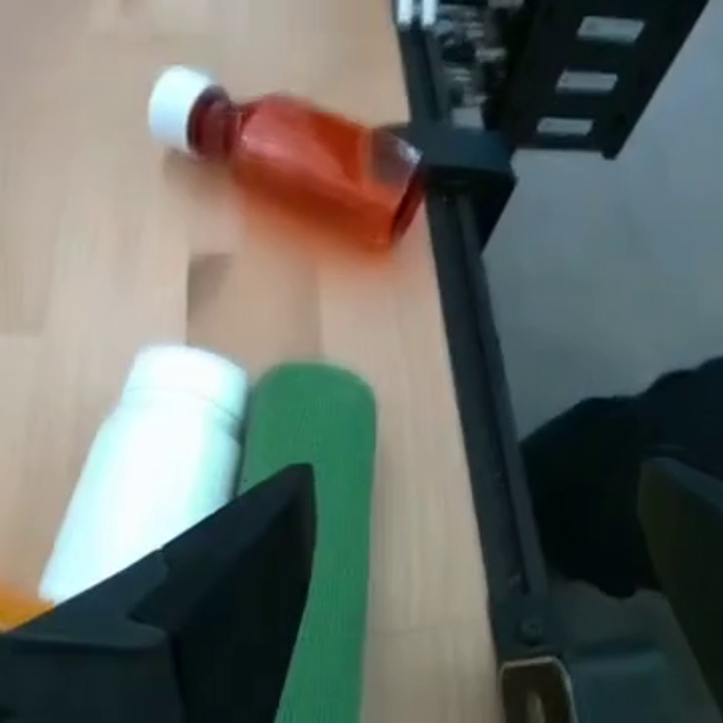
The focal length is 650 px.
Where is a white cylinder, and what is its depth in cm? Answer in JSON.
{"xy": [155, 483], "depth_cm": 16.5}
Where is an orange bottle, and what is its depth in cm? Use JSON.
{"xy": [330, 163], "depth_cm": 23.8}
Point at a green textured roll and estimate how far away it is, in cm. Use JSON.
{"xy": [312, 408], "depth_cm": 18.2}
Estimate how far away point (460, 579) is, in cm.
19.6
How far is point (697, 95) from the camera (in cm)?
159.2
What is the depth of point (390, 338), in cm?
23.2
